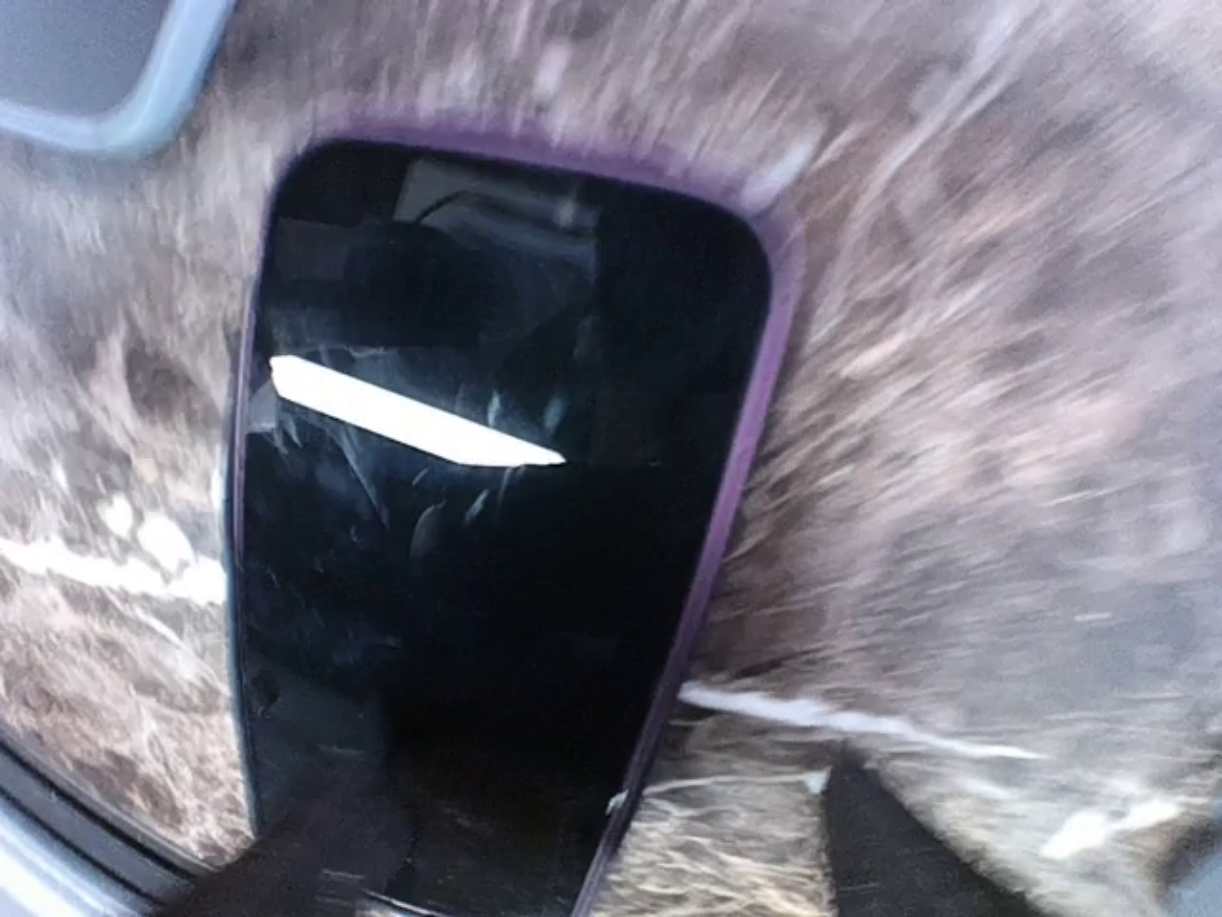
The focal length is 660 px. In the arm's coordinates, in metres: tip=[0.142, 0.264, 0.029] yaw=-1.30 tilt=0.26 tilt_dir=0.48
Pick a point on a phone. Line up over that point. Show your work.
Phone: at (510, 362)
Spot straight below the gripper: (600, 742)
Gap right in the picture: about -0.012 m
Gap up in the picture: about 0.065 m
Picture right, in the arm's axes = (cos(yaw), sin(yaw)) = (cos(-1.30), sin(-1.30)) = (0.267, -0.964)
Picture up, in the arm's axes = (-sin(yaw), cos(yaw)) = (0.964, 0.267)
Move = gap right * picture right + gap up * picture up = -0.012 * (0.267, -0.964) + 0.065 * (0.964, 0.267) = (0.059, 0.029) m
Target = tip + move = (0.142, 0.264) + (0.059, 0.029) = (0.201, 0.293) m
Length of the move = sqrt(0.059^2 + 0.029^2) = 0.066 m
Lined up before the move (within 0.02 m)? 0.066 >= 0.02, so no
